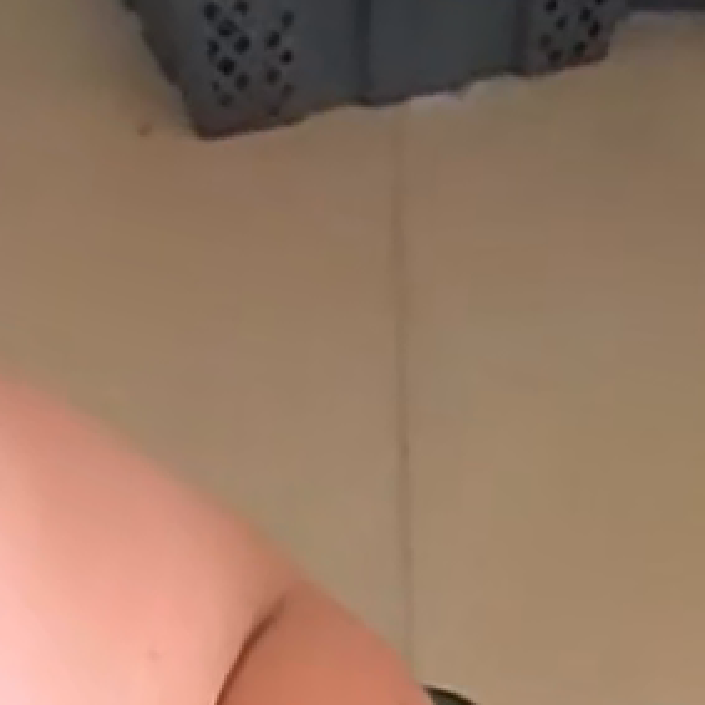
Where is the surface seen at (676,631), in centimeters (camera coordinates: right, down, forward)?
(29.9, 25.8, 150.6)

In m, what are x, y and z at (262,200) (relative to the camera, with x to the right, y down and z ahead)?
(-0.080, -0.136, 1.489)

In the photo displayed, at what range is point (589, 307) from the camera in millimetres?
1516

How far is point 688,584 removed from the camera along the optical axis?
1504 mm

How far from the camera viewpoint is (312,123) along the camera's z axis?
4.889 ft

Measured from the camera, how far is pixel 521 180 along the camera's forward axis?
150.2 centimetres

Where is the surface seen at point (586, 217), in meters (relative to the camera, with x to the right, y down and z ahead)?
(0.216, -0.124, 1.507)

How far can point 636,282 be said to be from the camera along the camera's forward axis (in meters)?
1.51

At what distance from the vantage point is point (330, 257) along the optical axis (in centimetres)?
148.5

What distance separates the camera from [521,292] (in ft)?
4.96

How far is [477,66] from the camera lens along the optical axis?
153.5cm

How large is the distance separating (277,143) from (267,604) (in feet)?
3.81

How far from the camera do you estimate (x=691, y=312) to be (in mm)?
1505
